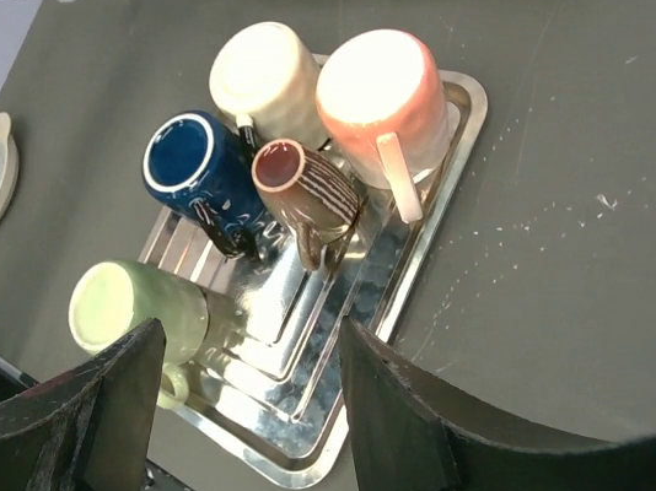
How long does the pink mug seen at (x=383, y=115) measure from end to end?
Around 12cm.
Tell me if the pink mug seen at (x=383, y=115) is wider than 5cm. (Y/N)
Y.
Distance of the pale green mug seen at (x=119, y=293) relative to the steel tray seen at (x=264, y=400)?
Around 14cm.
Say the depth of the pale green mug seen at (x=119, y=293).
Around 37cm.
